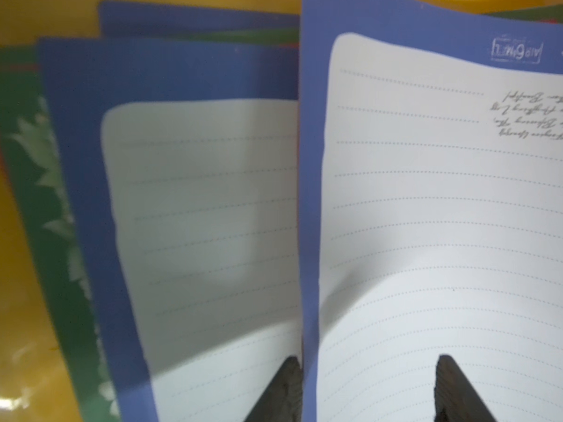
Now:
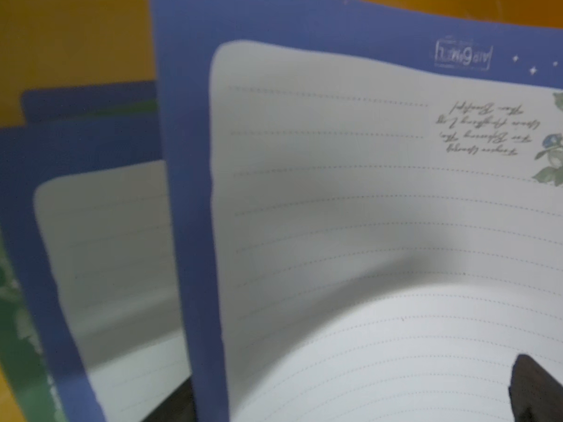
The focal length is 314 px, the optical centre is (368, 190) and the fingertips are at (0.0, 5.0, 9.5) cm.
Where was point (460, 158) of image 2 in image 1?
[511, 141]
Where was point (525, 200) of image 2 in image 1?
out of view
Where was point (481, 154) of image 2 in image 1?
[531, 138]
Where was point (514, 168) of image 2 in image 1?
[562, 151]
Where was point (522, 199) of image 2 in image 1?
out of view
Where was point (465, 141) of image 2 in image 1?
[517, 126]
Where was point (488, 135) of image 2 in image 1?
[538, 121]
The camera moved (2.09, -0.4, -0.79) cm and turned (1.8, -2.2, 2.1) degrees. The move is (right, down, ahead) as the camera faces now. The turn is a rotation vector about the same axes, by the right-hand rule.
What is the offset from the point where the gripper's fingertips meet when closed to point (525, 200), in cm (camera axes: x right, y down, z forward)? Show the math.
In image 1: out of view, so can't triangulate
Depth by eye ≈ 11.3 cm
Right of the camera = (x - centre x) * depth / focal length = (525 - 368) * 11.3 / 314 = 5.7 cm
Down from the camera = (y - centre y) * depth / focal length = (200 - 190) * 11.3 / 314 = 0.4 cm
Offset = (right, down, depth) - fingertips = (5.7, 0.4, 11.3) - (0.0, 5.0, 9.5) = (5.7, -4.6, 1.8) cm
Is that point where the fingertips would close? no
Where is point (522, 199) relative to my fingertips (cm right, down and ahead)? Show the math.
In image 1: out of view, so can't triangulate
Depth by eye ≈ 11.3 cm
Right of the camera = (x - centre x) * depth / focal length = (522 - 368) * 11.3 / 314 = 5.5 cm
Down from the camera = (y - centre y) * depth / focal length = (199 - 190) * 11.3 / 314 = 0.3 cm
Offset = (right, down, depth) - fingertips = (5.5, 0.3, 11.3) - (0.0, 5.0, 9.5) = (5.5, -4.7, 1.8) cm
Is that point where the fingertips would close? no
